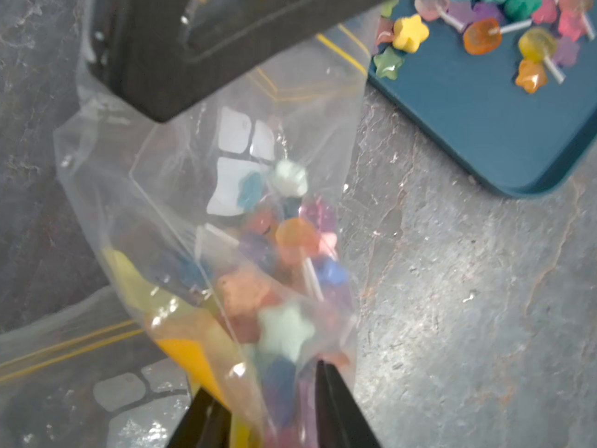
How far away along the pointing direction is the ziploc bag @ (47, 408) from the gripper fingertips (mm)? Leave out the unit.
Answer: 51
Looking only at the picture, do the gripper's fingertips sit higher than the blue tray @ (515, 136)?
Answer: no
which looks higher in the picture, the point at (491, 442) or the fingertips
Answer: the fingertips
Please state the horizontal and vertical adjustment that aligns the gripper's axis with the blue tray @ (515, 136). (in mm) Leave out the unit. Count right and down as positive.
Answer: (169, -32)
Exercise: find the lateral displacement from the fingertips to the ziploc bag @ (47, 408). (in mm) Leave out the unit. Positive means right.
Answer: -132
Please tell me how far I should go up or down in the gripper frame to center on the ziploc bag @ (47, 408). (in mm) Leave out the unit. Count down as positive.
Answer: 92
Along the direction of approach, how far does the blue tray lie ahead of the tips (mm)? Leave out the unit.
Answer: 151
